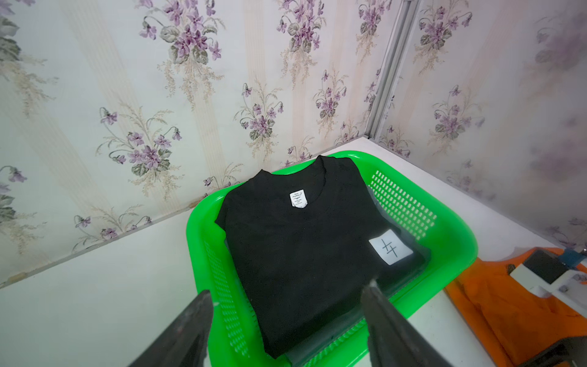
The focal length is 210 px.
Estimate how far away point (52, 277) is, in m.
0.319
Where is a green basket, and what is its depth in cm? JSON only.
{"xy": [439, 230], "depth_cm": 32.9}
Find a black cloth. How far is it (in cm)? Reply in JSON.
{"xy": [306, 259], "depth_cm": 31.1}
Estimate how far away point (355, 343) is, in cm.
21.1
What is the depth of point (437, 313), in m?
0.310
